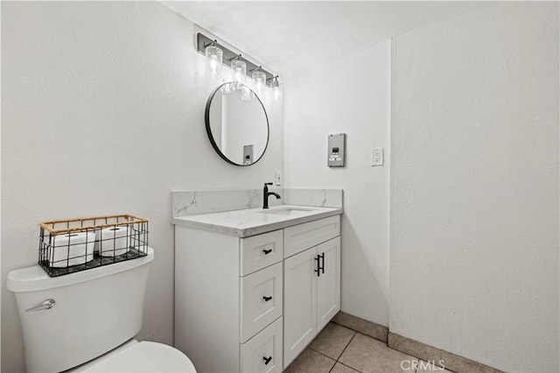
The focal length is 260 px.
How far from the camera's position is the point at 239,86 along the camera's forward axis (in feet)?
5.91

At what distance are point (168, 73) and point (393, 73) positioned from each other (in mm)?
1427

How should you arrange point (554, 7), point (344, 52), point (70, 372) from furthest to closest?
point (344, 52)
point (554, 7)
point (70, 372)

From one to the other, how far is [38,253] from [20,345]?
1.15 ft

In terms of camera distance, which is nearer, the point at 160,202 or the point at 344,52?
the point at 160,202

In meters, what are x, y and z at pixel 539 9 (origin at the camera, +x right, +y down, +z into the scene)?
(1.32, -0.90, 1.30)

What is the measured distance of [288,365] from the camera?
138cm

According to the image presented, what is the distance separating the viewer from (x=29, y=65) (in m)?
0.99

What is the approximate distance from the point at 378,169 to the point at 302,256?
33.4 inches

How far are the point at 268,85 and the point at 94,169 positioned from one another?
144 centimetres

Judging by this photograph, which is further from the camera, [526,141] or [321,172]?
[321,172]

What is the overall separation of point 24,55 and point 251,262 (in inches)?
47.5

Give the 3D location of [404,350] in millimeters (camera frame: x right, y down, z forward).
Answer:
(798, 1051, 1640)

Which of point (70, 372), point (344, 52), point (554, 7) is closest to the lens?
point (70, 372)

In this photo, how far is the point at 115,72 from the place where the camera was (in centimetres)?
124

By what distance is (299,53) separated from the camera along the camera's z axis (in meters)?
1.93

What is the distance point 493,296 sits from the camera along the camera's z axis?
1397 mm

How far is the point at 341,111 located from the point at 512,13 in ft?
3.41

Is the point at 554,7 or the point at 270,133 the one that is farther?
the point at 270,133

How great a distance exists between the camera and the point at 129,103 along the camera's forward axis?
50.5 inches

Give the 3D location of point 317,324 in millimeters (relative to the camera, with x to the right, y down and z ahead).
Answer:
(234, 869, 1614)

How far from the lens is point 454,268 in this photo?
1513 mm

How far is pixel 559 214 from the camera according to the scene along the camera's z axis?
1253 millimetres
